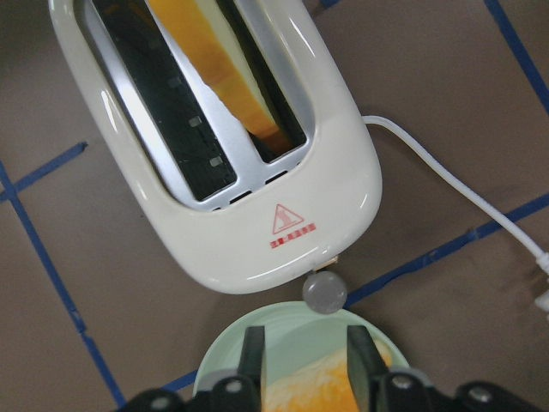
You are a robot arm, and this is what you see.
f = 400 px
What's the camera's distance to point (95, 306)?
383 millimeters
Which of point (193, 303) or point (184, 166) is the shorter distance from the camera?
Point (184, 166)
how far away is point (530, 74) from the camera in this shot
329 millimeters
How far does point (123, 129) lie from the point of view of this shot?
211 millimeters
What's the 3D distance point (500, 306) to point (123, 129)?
324 millimeters
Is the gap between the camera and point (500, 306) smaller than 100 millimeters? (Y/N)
N
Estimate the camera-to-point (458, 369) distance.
341 millimeters
